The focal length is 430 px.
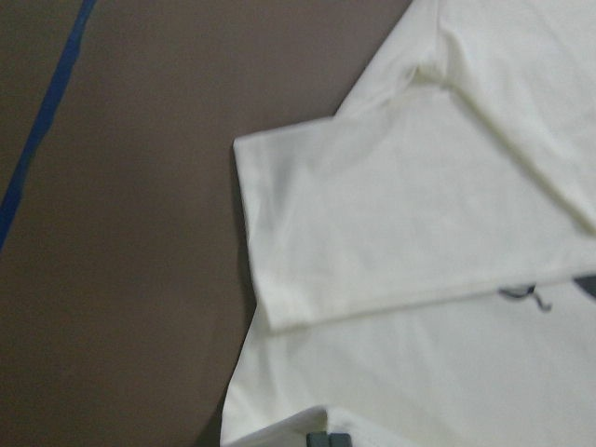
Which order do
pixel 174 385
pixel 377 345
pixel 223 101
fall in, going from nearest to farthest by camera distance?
pixel 174 385
pixel 377 345
pixel 223 101

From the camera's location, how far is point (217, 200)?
0.958 feet

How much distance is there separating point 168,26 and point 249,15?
6.0 centimetres

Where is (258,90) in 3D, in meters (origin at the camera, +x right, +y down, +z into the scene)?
(-0.029, -0.098, 0.315)

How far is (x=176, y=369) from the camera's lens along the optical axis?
268 millimetres

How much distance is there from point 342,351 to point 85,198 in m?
0.195

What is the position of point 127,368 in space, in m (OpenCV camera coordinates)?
(-0.104, 0.087, 0.264)

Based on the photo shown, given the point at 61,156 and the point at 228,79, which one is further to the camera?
the point at 228,79

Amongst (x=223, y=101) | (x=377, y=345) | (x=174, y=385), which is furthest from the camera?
(x=223, y=101)

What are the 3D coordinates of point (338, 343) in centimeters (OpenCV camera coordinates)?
(2.6, 7.7, 28.4)

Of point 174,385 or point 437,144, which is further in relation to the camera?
point 437,144

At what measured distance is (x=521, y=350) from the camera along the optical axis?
0.980 ft

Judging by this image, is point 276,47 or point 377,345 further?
point 276,47

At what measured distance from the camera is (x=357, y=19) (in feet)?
1.105

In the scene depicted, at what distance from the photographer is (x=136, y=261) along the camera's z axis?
278 mm

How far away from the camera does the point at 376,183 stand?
307 mm

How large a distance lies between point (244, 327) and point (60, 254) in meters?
0.124

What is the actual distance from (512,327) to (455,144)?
0.136 m

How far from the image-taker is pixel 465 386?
29.0 cm

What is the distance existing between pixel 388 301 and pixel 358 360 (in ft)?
0.146

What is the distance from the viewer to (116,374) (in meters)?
0.262

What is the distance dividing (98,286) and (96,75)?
0.144 meters

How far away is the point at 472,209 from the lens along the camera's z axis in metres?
0.315
